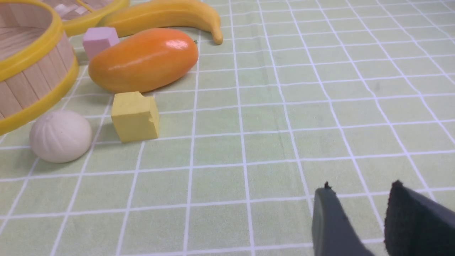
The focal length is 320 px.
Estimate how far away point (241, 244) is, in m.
0.23
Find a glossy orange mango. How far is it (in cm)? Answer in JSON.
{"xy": [139, 65], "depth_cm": 34.8}
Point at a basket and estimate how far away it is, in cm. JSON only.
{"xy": [38, 61], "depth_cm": 33.6}
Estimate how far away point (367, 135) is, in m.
0.31
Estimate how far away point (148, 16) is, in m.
0.47
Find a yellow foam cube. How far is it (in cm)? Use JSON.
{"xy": [135, 115], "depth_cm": 29.6}
